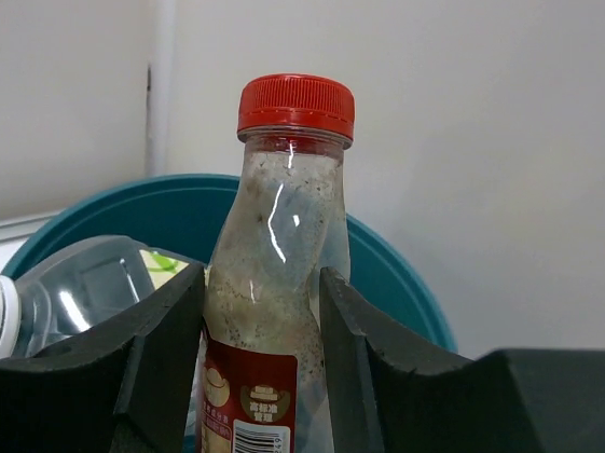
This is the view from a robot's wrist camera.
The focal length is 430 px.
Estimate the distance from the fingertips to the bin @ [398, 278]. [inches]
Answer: Around 6.4 inches to the bin @ [398, 278].
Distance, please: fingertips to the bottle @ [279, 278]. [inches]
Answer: 0.9 inches away.
